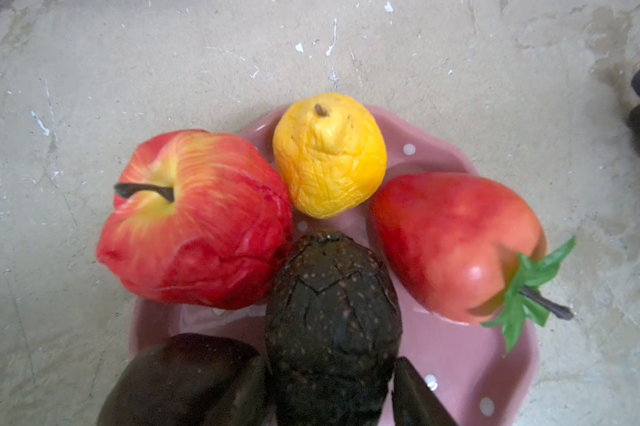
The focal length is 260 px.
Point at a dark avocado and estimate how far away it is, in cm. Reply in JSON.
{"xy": [333, 330], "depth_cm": 8.4}
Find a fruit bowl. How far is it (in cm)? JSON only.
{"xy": [479, 382], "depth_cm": 12.8}
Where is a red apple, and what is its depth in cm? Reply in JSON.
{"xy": [195, 237], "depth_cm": 8.5}
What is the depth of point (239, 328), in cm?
14.5
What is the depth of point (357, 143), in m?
0.11
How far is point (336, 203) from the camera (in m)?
0.13
